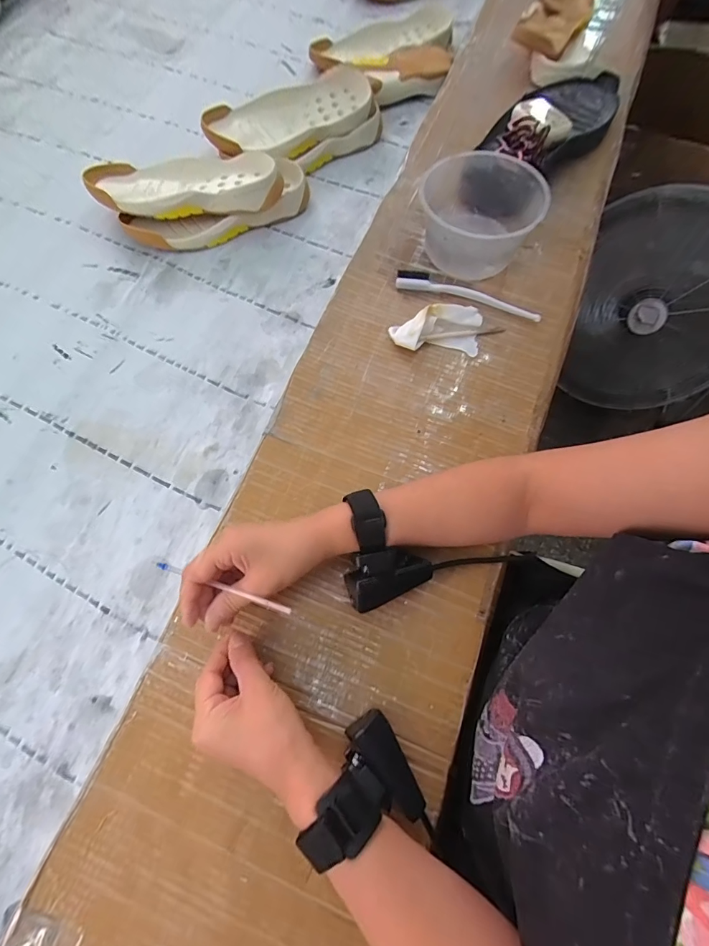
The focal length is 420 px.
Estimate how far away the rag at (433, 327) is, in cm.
47.2
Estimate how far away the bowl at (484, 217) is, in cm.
49.6
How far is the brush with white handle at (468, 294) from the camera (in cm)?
50.0
